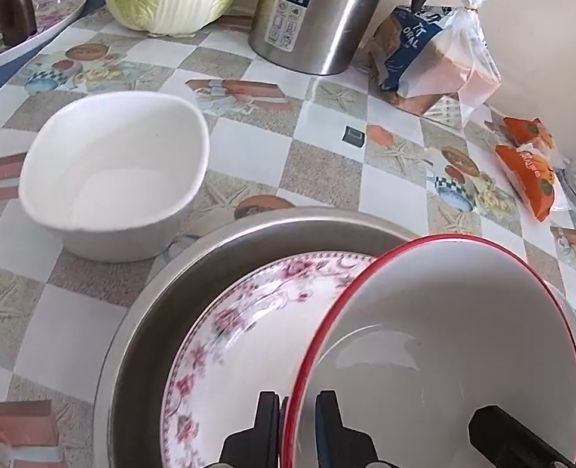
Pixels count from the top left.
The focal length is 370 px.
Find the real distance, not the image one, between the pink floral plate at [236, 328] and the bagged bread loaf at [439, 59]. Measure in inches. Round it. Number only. 13
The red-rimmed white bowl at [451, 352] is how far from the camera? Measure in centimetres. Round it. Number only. 14
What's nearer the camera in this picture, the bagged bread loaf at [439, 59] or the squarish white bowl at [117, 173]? squarish white bowl
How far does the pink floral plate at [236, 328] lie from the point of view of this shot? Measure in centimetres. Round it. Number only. 17
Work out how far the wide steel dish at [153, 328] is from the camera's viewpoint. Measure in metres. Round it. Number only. 0.15
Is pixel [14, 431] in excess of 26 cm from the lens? Nope
